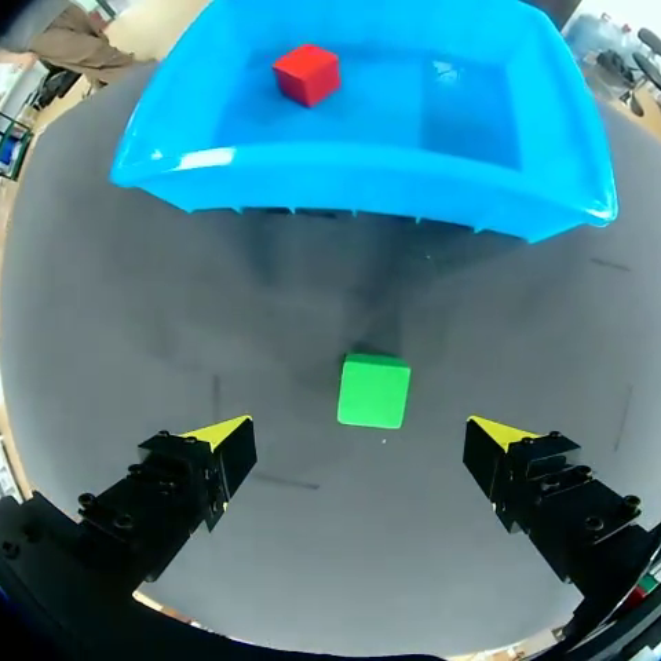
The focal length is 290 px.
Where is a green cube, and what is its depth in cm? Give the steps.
Pixel: (373, 393)
Opposite edges: (340, 387), (407, 394)
Apparent size = √((407 - 340)² + (394 - 387)²) = 67 px
True size ≈ 3.0 cm
Distance = focal length × true size / apparent size = 290 × 3.0 / 67 = 13.0 cm
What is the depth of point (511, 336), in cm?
15.4
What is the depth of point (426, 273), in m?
0.15
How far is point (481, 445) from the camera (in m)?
0.09
